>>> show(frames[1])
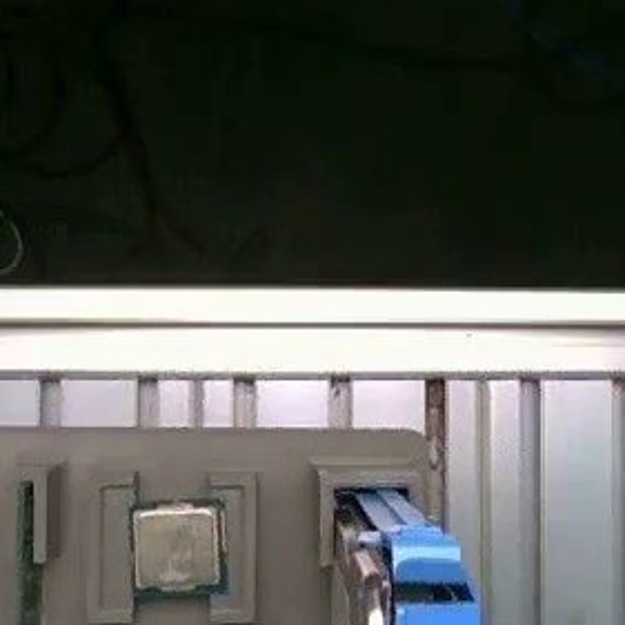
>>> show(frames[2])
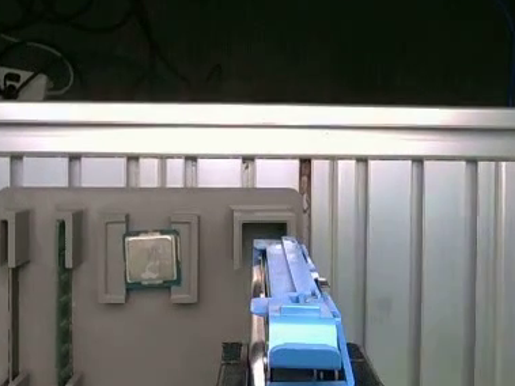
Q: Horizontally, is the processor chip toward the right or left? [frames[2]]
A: left
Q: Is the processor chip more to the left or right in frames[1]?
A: left
